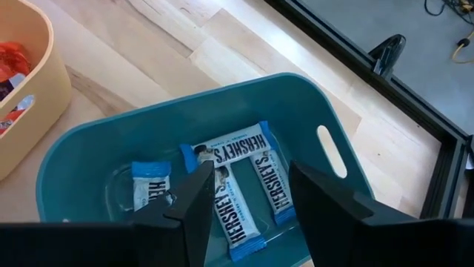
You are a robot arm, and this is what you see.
- Quick check: is the yellow bin at [25, 23] to the left of the end effector?
- yes
- State which way the teal bin at [84, 184] must move sideways for it to be horizontally centred in the photo.
- right
- To put the teal bin at [84, 184] at the yellow bin at [25, 23], which way in the frame must it move? Answer with up or down.
- up
- If we drive the gripper forward 4 inches, do the fingertips go past the point where they'd be even with the teal bin at [84, 184]?
- yes
- Would the gripper's fingertips stop short of the yellow bin at [25, 23] on a forward move of 2 inches?
- yes
